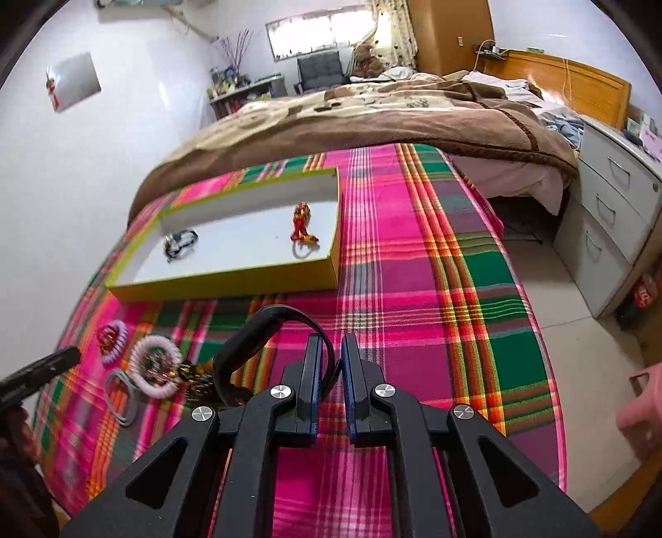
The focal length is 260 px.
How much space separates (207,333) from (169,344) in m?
0.035

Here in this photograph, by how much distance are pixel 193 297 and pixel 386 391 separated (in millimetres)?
202

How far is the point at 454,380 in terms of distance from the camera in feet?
0.422

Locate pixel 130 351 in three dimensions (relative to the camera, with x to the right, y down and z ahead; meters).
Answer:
(-0.200, 0.074, 0.191)

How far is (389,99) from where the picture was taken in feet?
2.889

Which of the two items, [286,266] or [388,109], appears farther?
[388,109]

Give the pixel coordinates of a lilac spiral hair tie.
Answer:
[111, 337]

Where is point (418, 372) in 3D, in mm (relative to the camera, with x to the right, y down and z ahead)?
(53, 57, 139)

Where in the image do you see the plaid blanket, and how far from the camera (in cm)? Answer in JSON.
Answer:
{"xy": [414, 265], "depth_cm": 19.3}

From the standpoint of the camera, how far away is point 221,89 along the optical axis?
2.014 metres

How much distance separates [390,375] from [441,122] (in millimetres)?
771

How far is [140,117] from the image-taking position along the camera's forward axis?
1211mm

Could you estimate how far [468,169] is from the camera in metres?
0.596

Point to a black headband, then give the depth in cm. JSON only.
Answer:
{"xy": [264, 327], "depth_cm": 13.1}

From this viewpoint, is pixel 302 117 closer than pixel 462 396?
No

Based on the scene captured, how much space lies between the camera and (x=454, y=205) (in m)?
0.236

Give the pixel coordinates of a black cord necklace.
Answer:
(179,245)

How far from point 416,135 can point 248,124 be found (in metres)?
0.698

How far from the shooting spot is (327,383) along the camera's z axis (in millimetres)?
117

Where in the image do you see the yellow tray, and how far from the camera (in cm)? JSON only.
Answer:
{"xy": [231, 282], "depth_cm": 19.4}

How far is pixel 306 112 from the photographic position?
882 mm

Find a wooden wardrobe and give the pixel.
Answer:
[451,33]

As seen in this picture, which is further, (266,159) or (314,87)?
(314,87)
